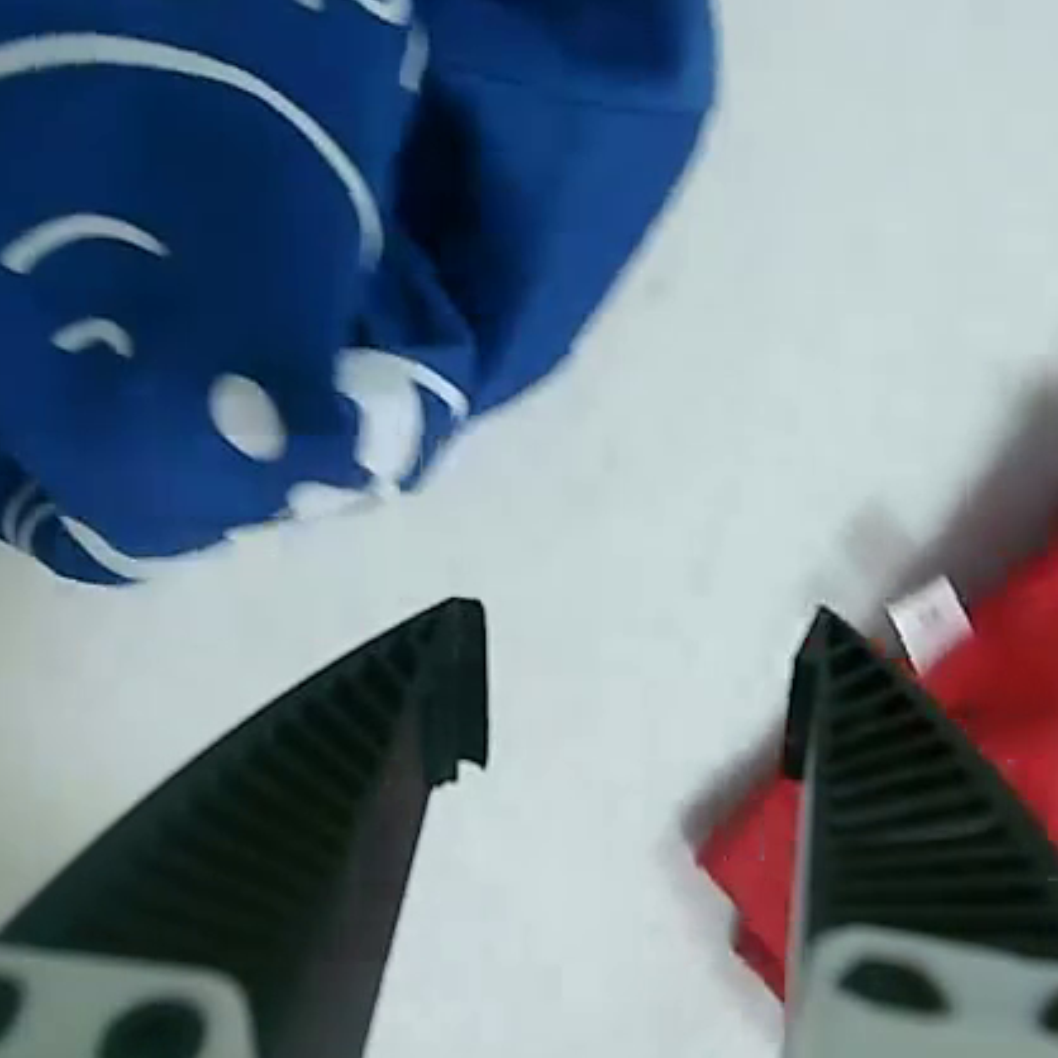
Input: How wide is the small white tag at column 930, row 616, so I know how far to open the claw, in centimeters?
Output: 1.4 cm.
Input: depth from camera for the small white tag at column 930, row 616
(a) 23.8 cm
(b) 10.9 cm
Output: (a)
